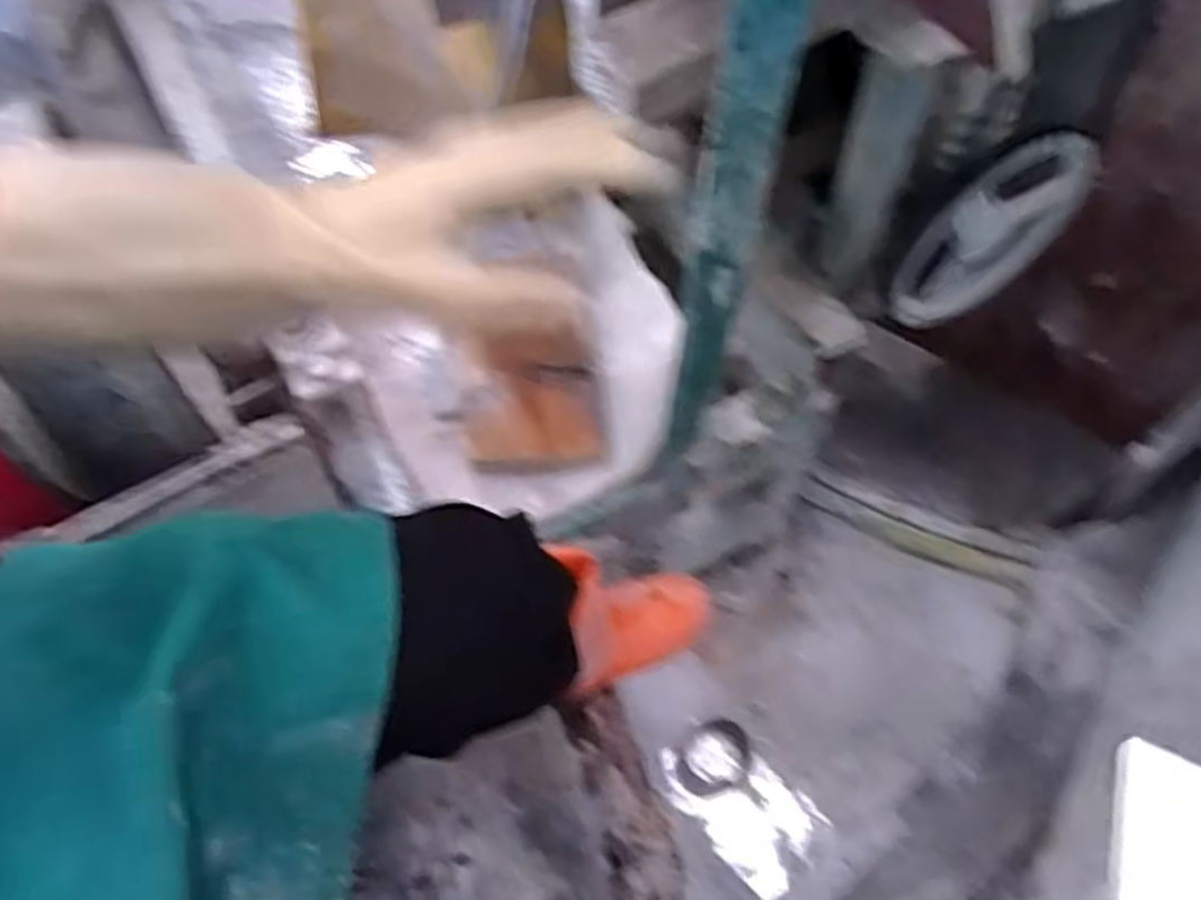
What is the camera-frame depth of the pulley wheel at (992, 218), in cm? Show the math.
Opposite edges: (1084, 133), (893, 325)
Actual size across the view: about 24.6 cm
Size in the image = sqrt((1084 - 893)^2 + (325 - 133)^2) = 271 px
Focal length: about 870 px
Depth = focal length * actual size / size in the image = 870 * 24.6 / 271 = 79.0 cm
